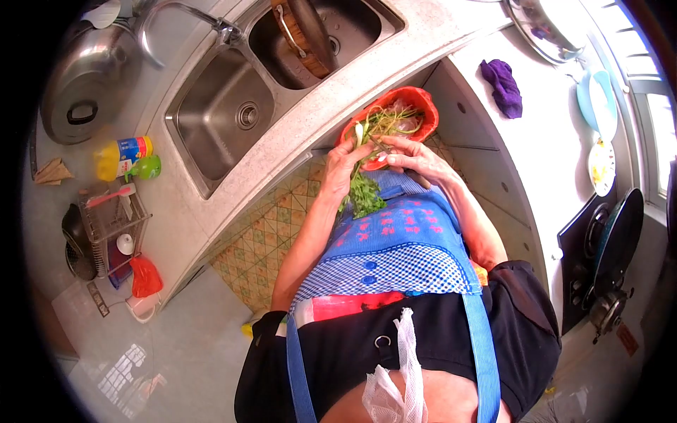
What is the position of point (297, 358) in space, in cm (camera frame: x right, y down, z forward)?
(-5.6, 14.9, 17.4)

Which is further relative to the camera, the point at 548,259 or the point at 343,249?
the point at 548,259

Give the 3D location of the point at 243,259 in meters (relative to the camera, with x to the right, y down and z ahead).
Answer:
(-0.923, 0.413, 1.607)

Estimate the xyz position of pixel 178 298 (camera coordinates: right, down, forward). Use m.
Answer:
(-1.595, 0.804, 1.365)

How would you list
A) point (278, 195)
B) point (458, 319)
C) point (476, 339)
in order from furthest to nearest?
point (278, 195), point (458, 319), point (476, 339)

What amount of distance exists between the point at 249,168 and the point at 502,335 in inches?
23.28

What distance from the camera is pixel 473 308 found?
0.576ft

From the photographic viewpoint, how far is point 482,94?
1.356 ft

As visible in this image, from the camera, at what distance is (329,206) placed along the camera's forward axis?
0.363 m

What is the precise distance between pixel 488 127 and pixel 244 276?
6.446 feet

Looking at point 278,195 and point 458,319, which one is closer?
point 458,319

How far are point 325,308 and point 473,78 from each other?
0.571 meters

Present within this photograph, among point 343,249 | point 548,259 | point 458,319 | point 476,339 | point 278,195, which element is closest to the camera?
point 476,339

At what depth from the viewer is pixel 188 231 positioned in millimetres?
613

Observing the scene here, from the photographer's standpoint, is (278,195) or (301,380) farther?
(278,195)

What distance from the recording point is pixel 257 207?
1.391 meters

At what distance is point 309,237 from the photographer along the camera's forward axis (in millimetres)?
358

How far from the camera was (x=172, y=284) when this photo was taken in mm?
738

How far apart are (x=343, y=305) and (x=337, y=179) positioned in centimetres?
20.4

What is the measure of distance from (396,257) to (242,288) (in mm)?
1964

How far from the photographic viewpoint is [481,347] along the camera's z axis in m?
0.141

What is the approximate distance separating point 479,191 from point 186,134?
5.029 feet

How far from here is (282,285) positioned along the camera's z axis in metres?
0.349
